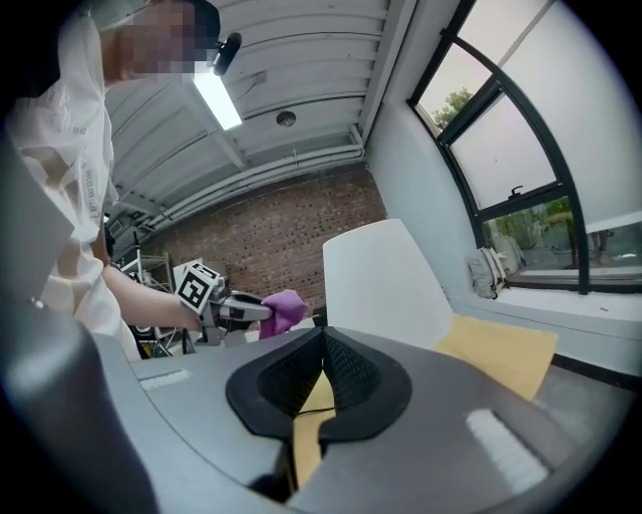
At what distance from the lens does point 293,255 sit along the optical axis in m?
2.19

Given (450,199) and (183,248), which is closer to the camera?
(450,199)

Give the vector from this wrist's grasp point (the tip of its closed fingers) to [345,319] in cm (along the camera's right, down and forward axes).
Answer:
(3.6, 3.6, 8.7)

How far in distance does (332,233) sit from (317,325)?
1287 mm

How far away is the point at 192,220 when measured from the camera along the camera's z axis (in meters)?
2.19

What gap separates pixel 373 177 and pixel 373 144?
533mm

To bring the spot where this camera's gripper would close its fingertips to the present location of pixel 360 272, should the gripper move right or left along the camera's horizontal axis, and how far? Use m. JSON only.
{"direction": "right", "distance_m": 0.053}

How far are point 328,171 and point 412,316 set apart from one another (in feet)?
8.44

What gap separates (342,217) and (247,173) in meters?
1.52

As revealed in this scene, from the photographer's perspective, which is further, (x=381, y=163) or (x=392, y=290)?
(x=381, y=163)

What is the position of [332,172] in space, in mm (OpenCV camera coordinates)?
(140, -1329, 2298)

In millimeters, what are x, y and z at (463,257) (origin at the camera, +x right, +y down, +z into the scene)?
(1251, 36, 1070)

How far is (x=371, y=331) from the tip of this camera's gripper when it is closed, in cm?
9.4

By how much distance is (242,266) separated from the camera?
2153 millimetres

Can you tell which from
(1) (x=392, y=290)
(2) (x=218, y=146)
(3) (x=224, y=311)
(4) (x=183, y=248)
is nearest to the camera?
(1) (x=392, y=290)

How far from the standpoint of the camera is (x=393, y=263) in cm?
17.5

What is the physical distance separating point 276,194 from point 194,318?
2.35 meters

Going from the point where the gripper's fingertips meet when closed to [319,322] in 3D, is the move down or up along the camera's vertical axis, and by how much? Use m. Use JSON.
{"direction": "down", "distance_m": 0.774}

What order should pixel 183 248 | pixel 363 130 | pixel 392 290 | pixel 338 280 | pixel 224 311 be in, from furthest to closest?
pixel 183 248, pixel 363 130, pixel 224 311, pixel 338 280, pixel 392 290

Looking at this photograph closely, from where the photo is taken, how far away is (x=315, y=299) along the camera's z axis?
2.16 m

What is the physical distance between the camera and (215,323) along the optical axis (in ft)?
0.79

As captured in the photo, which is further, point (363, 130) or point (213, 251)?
point (213, 251)

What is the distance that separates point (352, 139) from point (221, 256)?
2.77 meters

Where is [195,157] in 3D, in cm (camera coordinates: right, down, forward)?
(-177.4, -132.9, 149.6)

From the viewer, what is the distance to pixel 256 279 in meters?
2.15

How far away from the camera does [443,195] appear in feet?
3.67

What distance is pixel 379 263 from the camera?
0.18 meters
